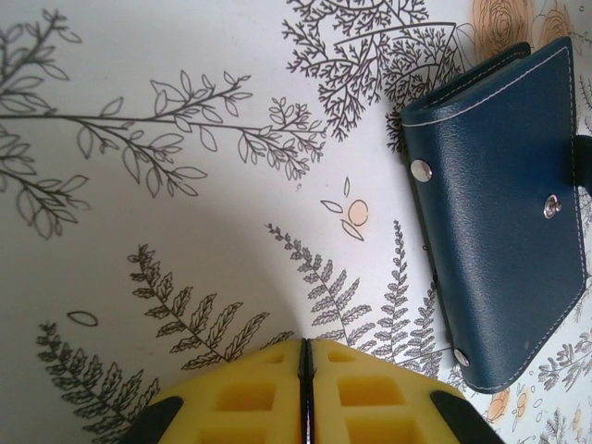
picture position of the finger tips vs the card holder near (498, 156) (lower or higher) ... lower
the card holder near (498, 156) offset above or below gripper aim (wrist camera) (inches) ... 1.7 up
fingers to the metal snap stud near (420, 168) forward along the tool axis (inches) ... 1.0
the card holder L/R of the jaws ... right
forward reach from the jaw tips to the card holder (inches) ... 1.3
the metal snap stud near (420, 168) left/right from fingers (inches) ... 1.2 to the right
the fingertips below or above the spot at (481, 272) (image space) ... below
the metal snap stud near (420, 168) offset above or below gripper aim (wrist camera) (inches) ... 1.7 up
